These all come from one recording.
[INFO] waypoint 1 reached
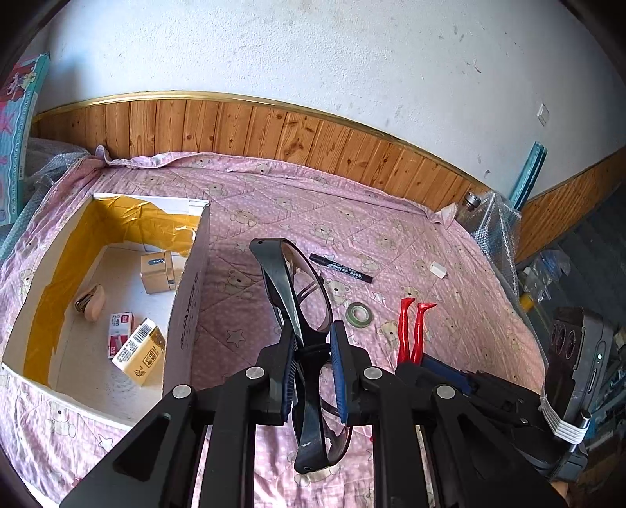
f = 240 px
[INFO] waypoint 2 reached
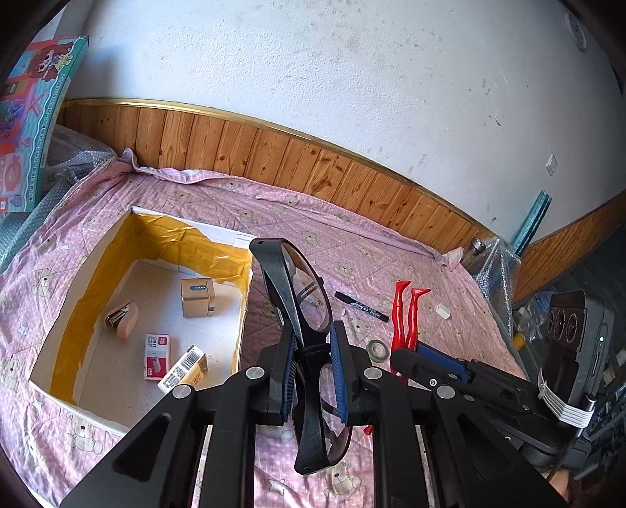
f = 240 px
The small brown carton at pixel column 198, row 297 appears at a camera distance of 31.9 cm.
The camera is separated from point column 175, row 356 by 28.1 cm.
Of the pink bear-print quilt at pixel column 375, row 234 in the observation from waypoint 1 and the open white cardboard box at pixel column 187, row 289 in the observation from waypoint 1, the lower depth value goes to the open white cardboard box.
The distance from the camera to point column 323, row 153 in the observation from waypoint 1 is 63.1 cm.
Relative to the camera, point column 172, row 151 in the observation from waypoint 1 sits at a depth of 53.5 cm.
